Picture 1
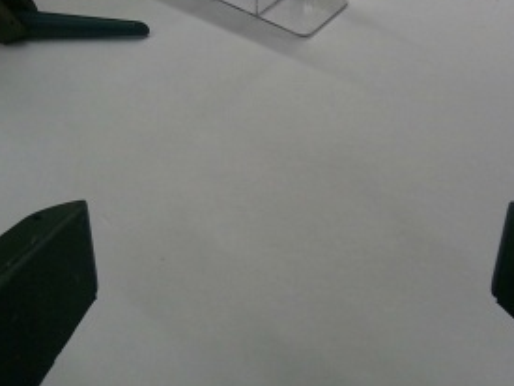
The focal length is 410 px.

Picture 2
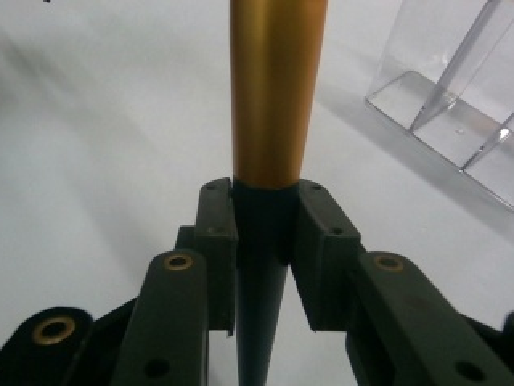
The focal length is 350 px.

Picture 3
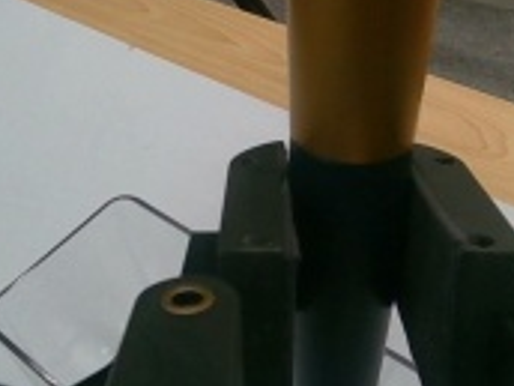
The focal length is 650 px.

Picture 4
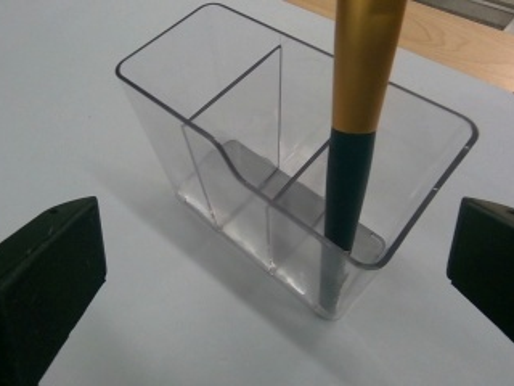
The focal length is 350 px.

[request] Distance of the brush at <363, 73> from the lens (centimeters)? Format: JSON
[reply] {"estimate_cm": 11.5}
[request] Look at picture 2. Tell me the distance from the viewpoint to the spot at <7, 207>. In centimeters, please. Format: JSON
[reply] {"estimate_cm": 21.4}
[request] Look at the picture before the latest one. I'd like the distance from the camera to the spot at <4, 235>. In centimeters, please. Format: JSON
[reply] {"estimate_cm": 35.8}
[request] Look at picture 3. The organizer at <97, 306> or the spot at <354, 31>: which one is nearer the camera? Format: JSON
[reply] {"estimate": "spot at <354, 31>"}
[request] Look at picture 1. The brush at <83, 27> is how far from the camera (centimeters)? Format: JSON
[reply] {"estimate_cm": 27.4}
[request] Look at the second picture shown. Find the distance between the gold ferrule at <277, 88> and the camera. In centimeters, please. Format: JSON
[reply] {"estimate_cm": 7.2}
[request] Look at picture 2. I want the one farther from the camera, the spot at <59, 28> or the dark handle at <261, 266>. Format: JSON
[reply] {"estimate": "spot at <59, 28>"}
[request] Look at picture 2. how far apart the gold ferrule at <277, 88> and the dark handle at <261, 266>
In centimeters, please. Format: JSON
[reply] {"estimate_cm": 4.8}
